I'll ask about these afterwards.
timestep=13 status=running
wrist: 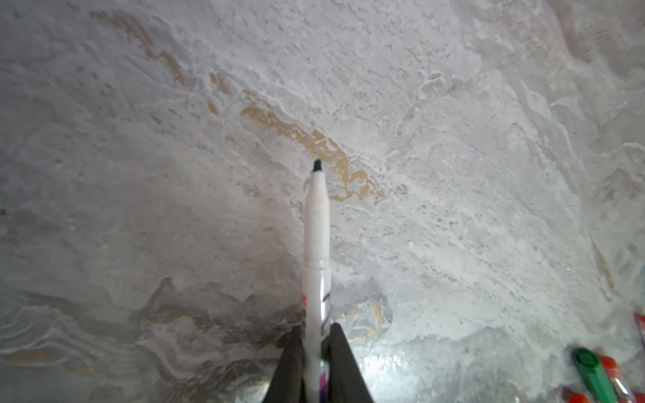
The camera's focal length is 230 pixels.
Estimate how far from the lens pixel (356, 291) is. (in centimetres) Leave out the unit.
10.6

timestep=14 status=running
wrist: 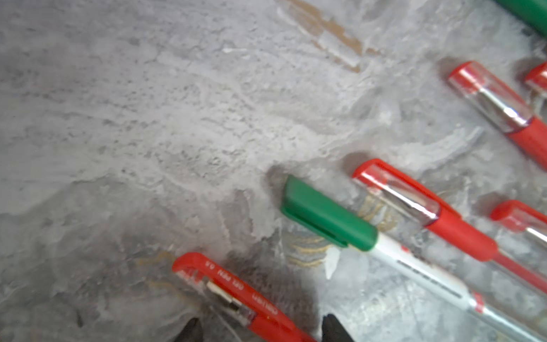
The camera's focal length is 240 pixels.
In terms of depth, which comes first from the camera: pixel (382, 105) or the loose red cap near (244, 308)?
loose red cap near (244, 308)

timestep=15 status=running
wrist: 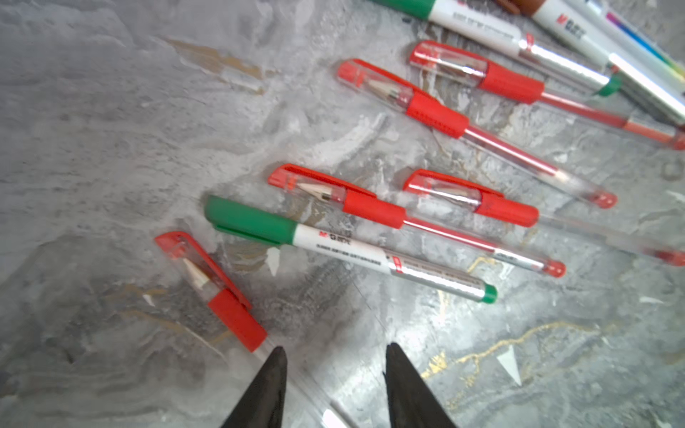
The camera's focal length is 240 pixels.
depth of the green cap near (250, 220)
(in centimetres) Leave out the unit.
11.0

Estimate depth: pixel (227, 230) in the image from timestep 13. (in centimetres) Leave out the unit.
8.9

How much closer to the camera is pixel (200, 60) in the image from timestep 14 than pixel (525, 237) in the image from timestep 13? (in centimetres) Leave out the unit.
4.0

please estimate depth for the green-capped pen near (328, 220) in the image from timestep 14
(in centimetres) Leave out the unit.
9.3

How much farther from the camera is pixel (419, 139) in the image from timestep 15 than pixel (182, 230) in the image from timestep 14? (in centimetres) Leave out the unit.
2.9

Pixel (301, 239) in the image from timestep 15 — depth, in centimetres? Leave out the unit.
11.1

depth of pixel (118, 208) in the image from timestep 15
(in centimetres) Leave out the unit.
11.5

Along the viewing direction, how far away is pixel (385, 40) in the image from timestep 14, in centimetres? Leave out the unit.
11.2

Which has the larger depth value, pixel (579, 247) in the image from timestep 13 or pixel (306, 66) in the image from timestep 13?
pixel (579, 247) in the image from timestep 13

